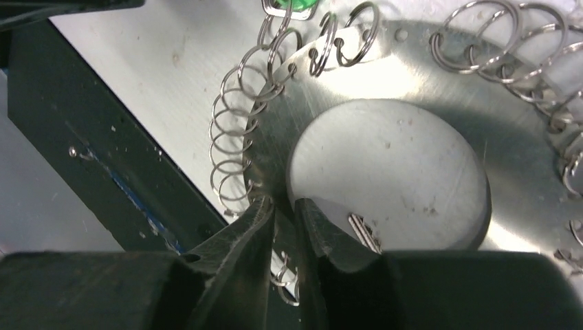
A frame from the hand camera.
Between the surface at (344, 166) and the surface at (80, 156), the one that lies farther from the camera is the surface at (80, 156).
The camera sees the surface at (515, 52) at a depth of 9.2 cm.
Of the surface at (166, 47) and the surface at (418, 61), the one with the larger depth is the surface at (166, 47).
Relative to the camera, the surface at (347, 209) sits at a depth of 14.3 cm.
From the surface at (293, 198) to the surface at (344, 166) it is 3.4 cm.
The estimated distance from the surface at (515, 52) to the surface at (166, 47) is 15.4 cm.
